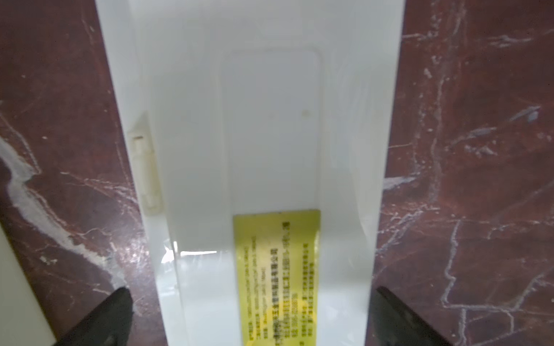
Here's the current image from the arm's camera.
### In this picture, how far from the camera is the spot at (x=160, y=335), in centimeters? Round it. Leave out the unit.
14

### How far is the spot at (x=9, y=255) from where the picture was taken, in centimeters? Round it. Leave out the unit.
11

### How far from the camera would you say the spot at (x=310, y=125) is, in centimeters? Round it. Leave out the unit.
8

